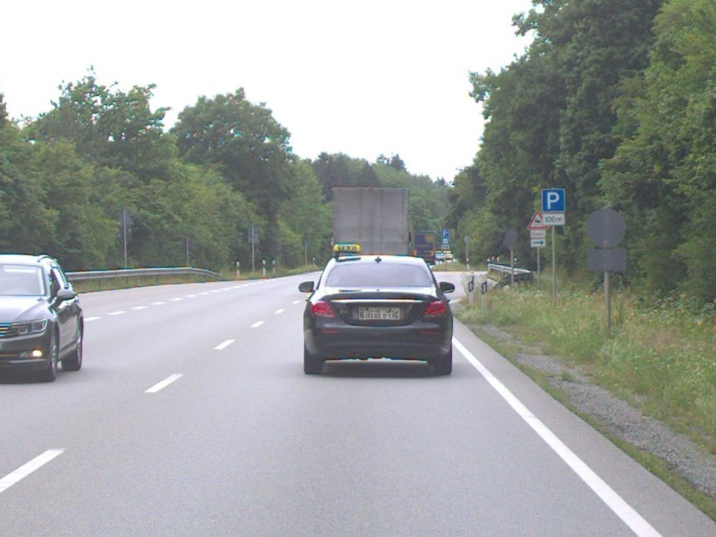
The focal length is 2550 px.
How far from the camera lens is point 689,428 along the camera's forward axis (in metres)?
22.8

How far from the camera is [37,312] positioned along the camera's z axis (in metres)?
30.1

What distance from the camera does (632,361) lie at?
33.5 meters

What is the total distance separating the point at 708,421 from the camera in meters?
23.3

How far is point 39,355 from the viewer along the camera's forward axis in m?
30.1

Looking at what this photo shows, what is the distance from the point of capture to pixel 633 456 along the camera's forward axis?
745 inches
